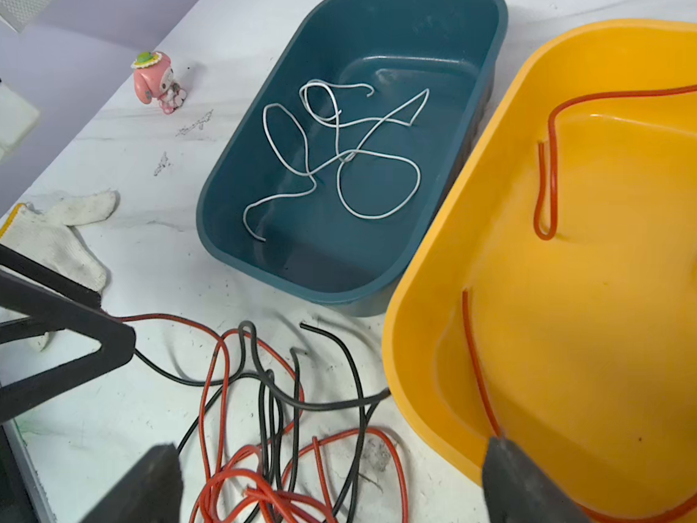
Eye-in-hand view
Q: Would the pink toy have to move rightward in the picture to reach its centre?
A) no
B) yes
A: B
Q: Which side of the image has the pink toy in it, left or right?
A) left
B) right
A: A
